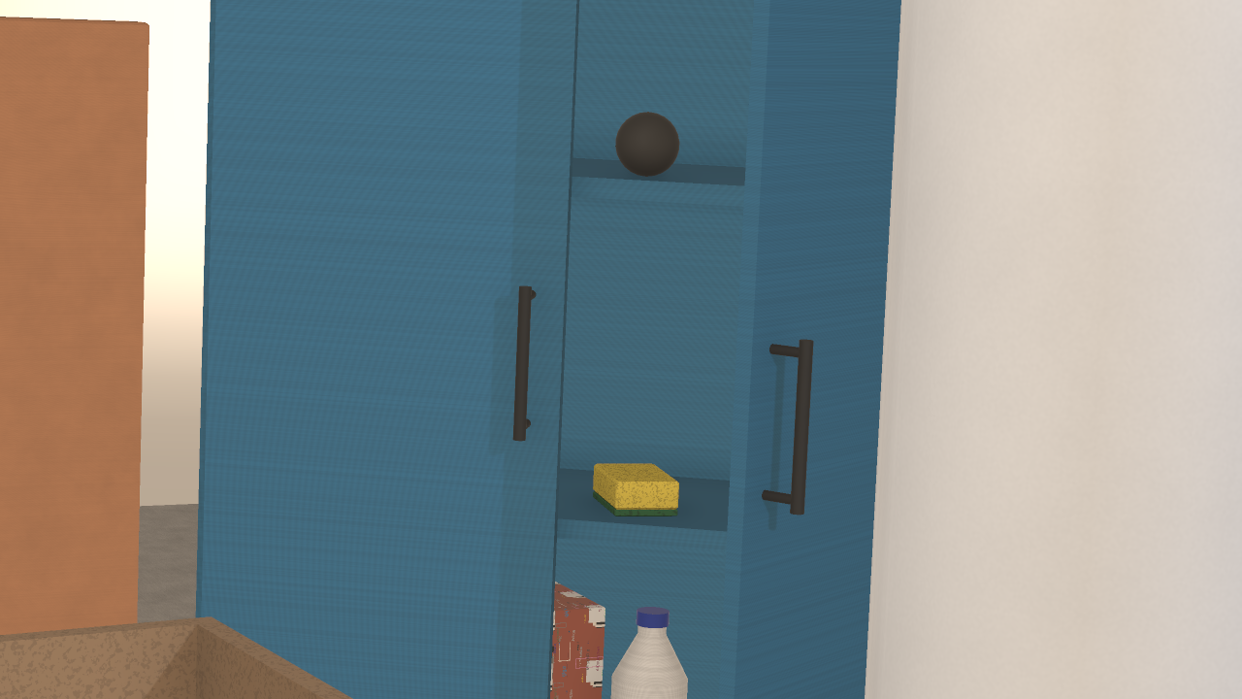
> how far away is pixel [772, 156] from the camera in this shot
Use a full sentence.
The distance between the lens and pixel [772, 156] is 204 cm.
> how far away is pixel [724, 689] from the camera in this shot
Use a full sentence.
Seen from the camera, pixel [724, 689] lies at a depth of 208 cm.
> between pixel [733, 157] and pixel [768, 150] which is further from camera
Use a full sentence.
Of the two, pixel [733, 157] and pixel [768, 150], the farther is pixel [733, 157].
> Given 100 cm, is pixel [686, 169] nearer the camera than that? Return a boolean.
false
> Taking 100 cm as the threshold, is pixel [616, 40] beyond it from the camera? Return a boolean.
true
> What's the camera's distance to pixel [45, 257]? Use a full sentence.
The camera's distance to pixel [45, 257] comes out to 401 cm.
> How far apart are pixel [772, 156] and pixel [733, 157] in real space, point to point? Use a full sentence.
The straight-line distance between pixel [772, 156] and pixel [733, 157] is 54 cm.
